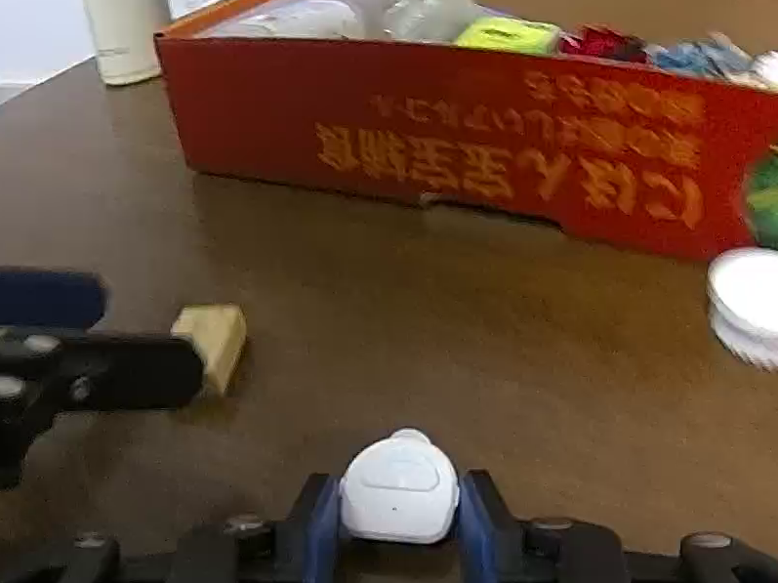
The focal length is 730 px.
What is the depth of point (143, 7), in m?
0.465
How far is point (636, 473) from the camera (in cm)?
17.7
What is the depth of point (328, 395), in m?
0.211
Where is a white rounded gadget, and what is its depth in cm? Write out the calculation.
Position in the image: (401, 488)
Edges: (395, 542), (404, 429)
Size in the image = √((404 − 395)² + (542 − 429)²) = 113 px
True size ≈ 2.3 cm
Distance = focal length × true size / size in the image = 730 × 2.3 / 113 = 14.9 cm
